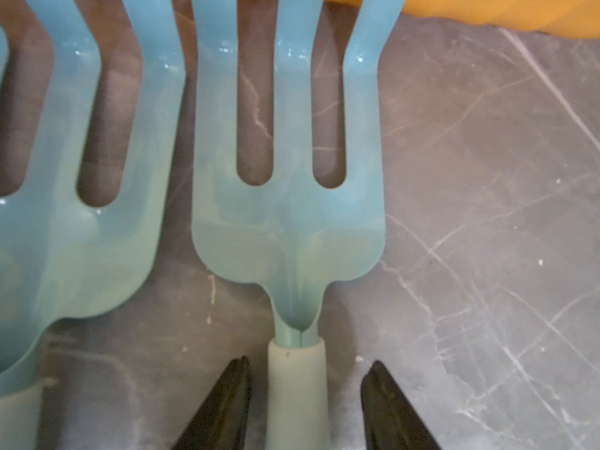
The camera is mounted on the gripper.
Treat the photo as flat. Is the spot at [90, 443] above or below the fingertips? Below.
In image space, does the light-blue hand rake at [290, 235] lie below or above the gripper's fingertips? Above.
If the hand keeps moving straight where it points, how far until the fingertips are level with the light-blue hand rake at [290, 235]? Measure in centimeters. Approx. 2.2 centimeters.
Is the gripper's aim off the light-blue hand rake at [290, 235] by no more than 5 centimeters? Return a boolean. True
